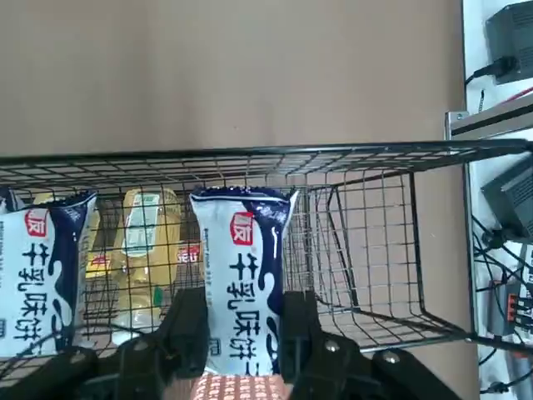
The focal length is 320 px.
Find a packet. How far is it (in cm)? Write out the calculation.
Position in the image: (242, 279)
Endpoints: (243, 188), (243, 375)
Span in pixels = 375 − 188 = 187 px
Real span ≈ 7.3 cm
Distance from the camera = focal length × real span / span in pixels = 320 × 7.3 / 187 = 12.5 cm
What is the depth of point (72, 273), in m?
0.176
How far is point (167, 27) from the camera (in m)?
0.537
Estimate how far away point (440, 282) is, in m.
0.586
